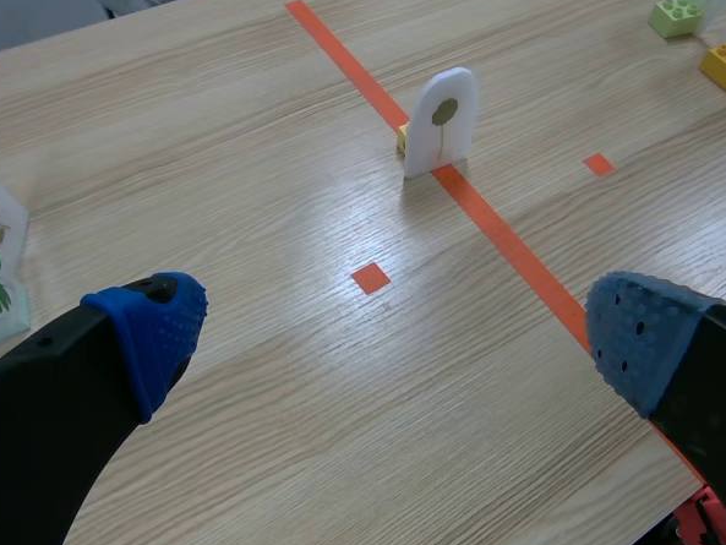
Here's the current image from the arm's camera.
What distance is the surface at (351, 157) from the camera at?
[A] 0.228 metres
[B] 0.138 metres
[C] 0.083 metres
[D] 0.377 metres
[D]
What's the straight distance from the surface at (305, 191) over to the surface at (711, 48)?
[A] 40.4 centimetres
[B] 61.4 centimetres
[A]
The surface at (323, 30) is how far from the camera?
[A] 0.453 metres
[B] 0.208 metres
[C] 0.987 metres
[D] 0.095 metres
[A]
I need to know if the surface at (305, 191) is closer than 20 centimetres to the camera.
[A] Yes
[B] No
[B]
